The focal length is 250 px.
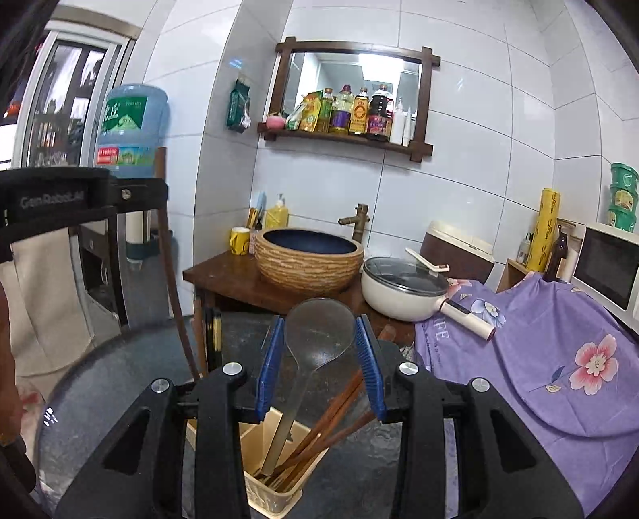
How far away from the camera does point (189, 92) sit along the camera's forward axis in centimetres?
68.1

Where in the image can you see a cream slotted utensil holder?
[275, 497]

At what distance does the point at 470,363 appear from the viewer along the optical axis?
545mm

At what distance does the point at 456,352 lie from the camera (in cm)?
58.4

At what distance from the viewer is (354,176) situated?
1033mm

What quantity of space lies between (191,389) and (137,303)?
0.972 meters

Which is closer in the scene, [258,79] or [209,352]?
[209,352]

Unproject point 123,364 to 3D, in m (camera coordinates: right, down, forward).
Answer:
(-0.382, 0.207, 0.337)

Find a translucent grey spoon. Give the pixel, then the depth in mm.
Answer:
(315, 340), 117 mm

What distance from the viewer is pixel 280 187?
1121mm

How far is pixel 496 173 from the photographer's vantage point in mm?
861

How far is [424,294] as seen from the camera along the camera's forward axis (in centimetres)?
63.4

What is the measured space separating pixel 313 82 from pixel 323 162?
16.45 inches

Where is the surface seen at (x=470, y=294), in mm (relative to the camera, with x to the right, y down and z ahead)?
(469, 111, 664)

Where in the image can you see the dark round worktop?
[98, 384]

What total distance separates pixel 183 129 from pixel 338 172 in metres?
0.673

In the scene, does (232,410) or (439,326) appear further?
(439,326)

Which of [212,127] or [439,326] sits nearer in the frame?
[439,326]

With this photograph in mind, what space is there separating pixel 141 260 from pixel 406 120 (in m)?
1.117

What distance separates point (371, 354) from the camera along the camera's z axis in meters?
0.089
